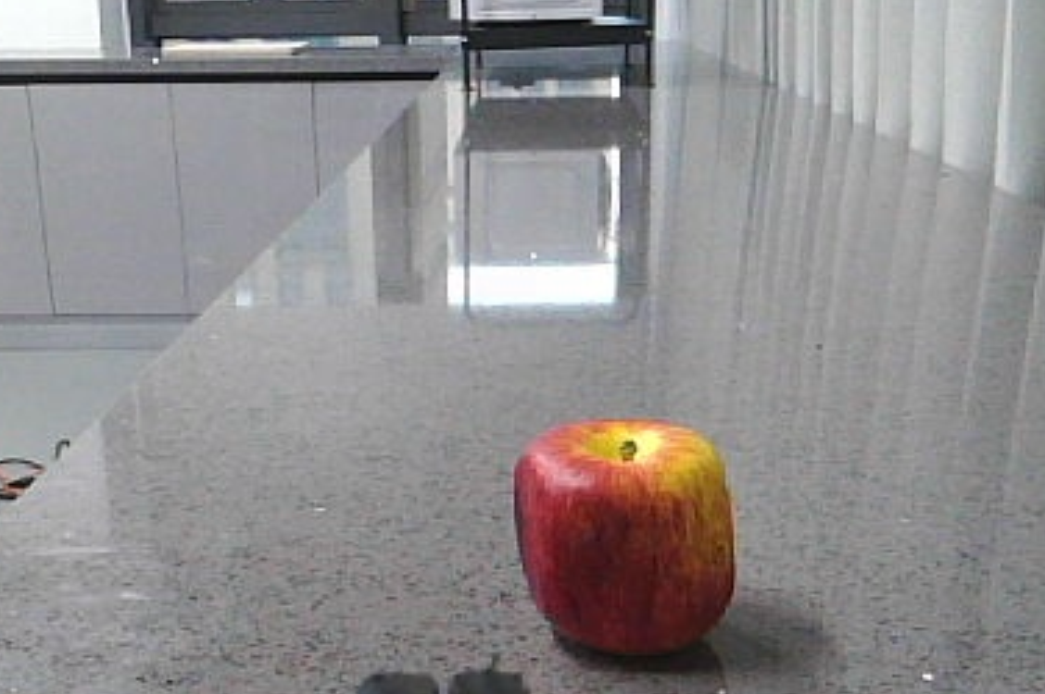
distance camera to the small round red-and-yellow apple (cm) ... 41
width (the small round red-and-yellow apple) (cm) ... 7
